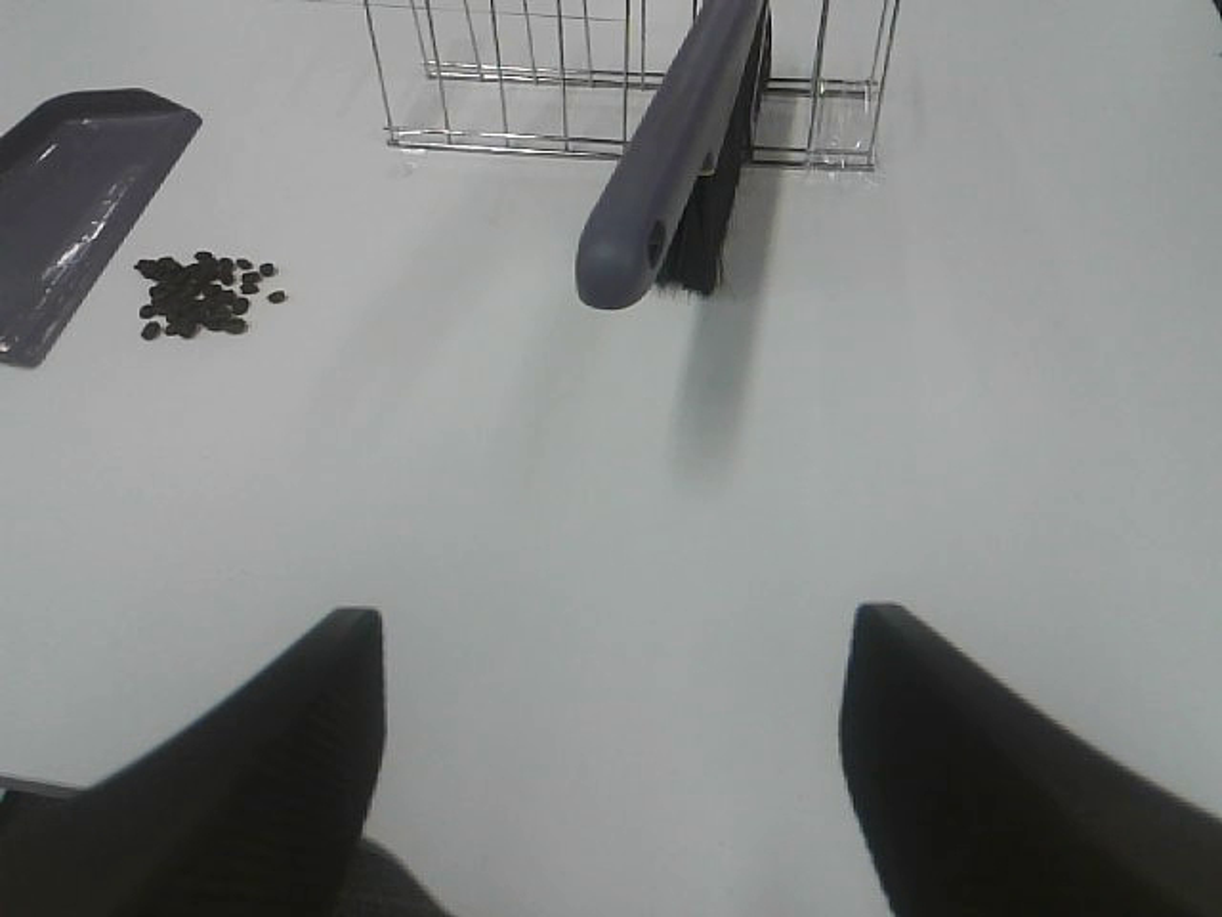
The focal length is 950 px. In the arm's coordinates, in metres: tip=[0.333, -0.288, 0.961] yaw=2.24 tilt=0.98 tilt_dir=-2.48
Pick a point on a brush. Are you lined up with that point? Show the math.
Brush: pixel (673, 155)
Going straight down, the gripper lands: below the image
Gap right in the image: about 0.030 m
Gap up in the image: about 0.249 m
Image right, in the arm's axes = (cos(yaw), sin(yaw)) = (cos(2.24), sin(2.24)) = (-0.620, 0.784)
Image up, in the arm's axes = (-sin(yaw), cos(yaw)) = (-0.784, -0.620)
Move = gap right * image right + gap up * image up = 0.030 * (-0.620, 0.784) + 0.249 * (-0.784, -0.620) = (-0.214, -0.131) m
Goal = tip + move = (0.333, -0.288) + (-0.214, -0.131) = (0.119, -0.419) m
Distance to move = sqrt((-0.214)^2 + (-0.131)^2) = 0.251 m
Lined up (within 0.02 m)? 0.251 >= 0.02, so no
